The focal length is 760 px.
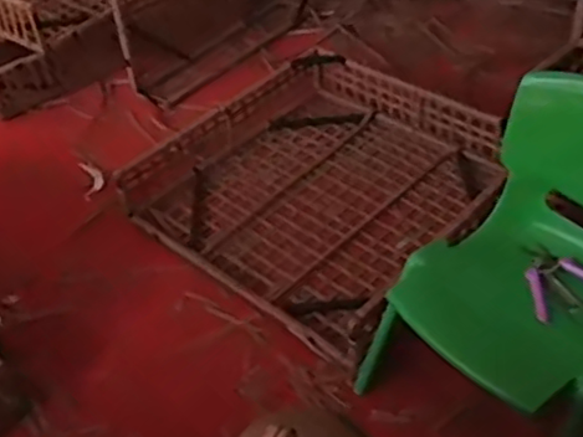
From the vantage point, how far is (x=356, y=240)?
1581mm

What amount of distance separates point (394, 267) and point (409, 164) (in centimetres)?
35.3

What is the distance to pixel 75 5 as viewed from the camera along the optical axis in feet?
7.079

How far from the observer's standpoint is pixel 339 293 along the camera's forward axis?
1.455m

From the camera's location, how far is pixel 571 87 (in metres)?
1.040

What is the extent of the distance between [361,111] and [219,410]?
927mm

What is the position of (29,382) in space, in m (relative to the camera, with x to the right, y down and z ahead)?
(-0.457, 0.287, 1.315)

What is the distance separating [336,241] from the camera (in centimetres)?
157.5

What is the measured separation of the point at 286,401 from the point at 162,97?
1.020 m

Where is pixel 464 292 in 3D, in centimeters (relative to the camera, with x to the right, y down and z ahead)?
(25.8, 11.0, 112.8)

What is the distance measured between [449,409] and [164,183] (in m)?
0.817

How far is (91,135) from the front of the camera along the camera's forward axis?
1881 mm

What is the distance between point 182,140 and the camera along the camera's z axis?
1.708 metres

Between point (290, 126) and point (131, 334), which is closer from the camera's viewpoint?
point (131, 334)

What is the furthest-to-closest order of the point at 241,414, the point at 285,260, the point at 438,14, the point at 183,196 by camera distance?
the point at 438,14, the point at 183,196, the point at 285,260, the point at 241,414

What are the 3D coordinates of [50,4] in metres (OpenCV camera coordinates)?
(-0.722, -0.642, 2.258)

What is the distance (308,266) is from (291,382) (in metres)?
0.281

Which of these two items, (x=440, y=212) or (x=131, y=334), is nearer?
(x=131, y=334)

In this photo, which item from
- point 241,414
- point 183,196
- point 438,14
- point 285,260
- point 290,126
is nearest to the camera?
point 241,414

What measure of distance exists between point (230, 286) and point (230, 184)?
341mm

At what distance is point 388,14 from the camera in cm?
247.9

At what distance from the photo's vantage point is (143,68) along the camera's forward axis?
2.017 m

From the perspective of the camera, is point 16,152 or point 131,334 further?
point 16,152
